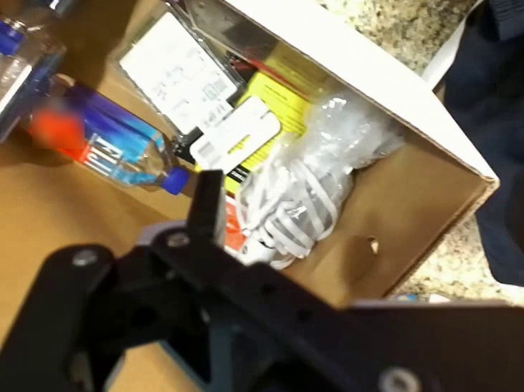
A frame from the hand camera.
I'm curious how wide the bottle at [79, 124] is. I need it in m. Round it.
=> Maybe 0.08 m.
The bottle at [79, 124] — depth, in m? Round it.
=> It's roughly 0.53 m from the lens.
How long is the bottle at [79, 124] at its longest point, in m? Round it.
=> My estimate is 0.17 m.
